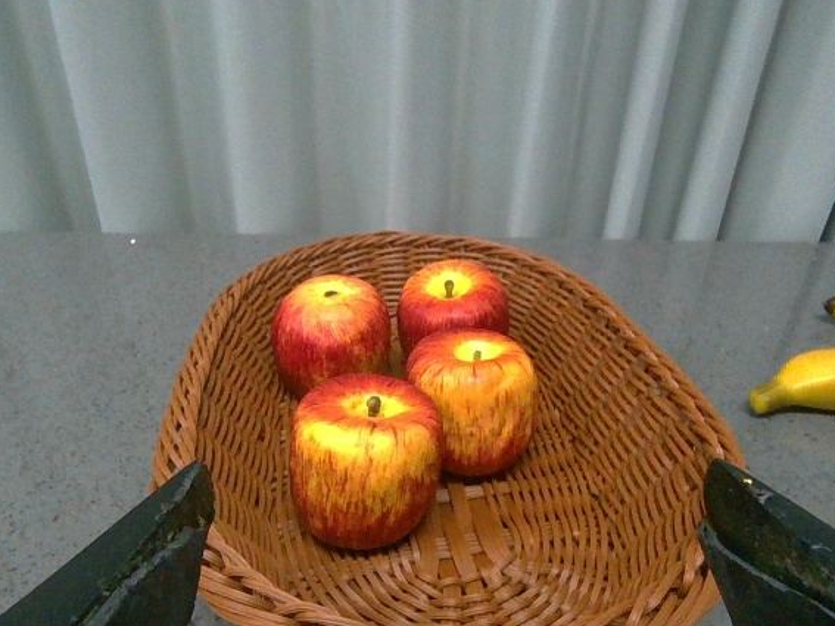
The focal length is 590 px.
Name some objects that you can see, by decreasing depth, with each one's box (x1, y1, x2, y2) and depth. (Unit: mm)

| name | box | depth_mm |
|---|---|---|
| red yellow apple | [396, 259, 510, 356] | 338 |
| red yellow apple | [271, 274, 390, 398] | 326 |
| red yellow apple | [406, 330, 539, 476] | 272 |
| red yellow apple | [289, 373, 443, 549] | 227 |

